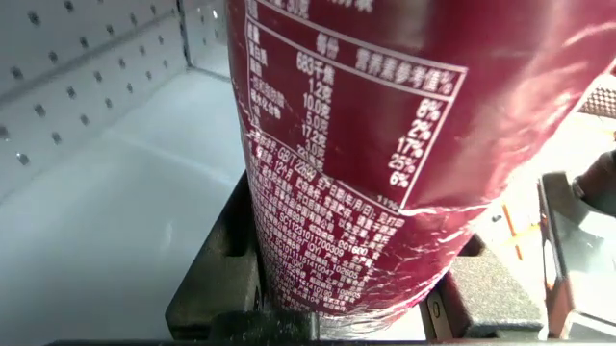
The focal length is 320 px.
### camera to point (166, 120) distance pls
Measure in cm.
The depth is 26.5cm.

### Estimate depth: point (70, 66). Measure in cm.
The camera is 21.7cm from point (70, 66).

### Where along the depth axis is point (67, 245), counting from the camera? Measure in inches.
It's 7.1in away.

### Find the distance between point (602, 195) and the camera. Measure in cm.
Maybe 40.9cm.

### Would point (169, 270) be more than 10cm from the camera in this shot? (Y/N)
Y.

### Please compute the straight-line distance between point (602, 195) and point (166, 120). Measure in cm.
Roughly 53.2cm.

